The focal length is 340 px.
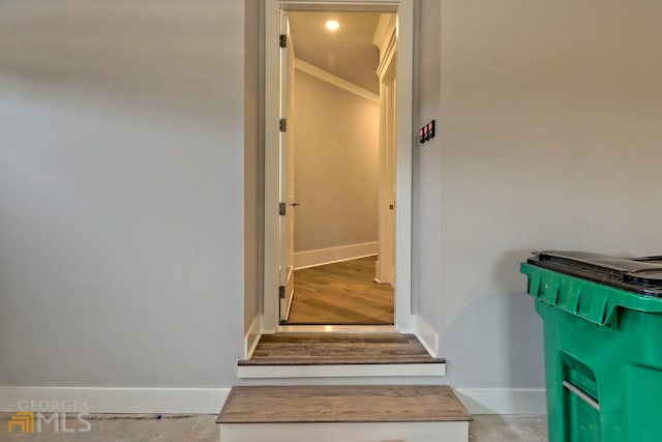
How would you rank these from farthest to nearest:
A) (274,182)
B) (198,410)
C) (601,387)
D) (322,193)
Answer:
(322,193) → (274,182) → (198,410) → (601,387)

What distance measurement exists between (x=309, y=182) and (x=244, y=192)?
2829mm

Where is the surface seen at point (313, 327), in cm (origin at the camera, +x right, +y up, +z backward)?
(-11, -69, -218)

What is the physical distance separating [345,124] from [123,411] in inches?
169

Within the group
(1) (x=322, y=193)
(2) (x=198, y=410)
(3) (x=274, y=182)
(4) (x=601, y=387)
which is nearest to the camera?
(4) (x=601, y=387)

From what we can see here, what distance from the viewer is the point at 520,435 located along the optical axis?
1563mm

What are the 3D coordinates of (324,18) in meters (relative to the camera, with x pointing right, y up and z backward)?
(-0.06, 1.85, -3.09)

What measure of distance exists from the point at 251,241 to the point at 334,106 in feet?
11.4

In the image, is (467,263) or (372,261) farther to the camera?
(372,261)

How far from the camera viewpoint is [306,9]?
212cm

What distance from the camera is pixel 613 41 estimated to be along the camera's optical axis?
1.70 m

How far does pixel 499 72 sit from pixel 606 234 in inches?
38.5

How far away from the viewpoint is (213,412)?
1.70 meters

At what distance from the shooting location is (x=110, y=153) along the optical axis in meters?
1.72

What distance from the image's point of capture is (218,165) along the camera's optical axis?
67.4 inches

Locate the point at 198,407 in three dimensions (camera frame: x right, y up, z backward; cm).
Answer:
(-67, -94, -170)

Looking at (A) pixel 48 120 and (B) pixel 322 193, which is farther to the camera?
(B) pixel 322 193

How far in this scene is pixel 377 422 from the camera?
145 cm

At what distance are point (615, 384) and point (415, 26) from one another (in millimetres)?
2015

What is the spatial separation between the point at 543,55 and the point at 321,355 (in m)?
1.91

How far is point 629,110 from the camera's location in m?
1.71

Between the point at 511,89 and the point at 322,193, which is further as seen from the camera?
the point at 322,193

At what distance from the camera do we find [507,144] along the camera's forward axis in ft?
5.62
